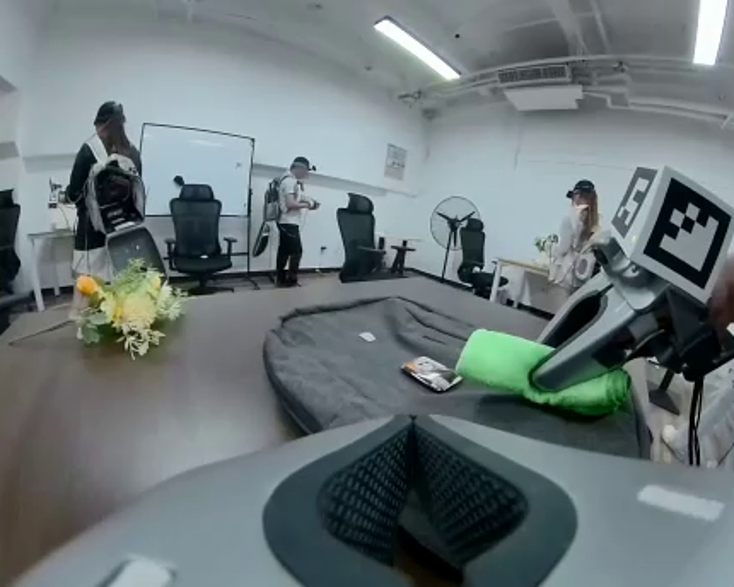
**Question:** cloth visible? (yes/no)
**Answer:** yes

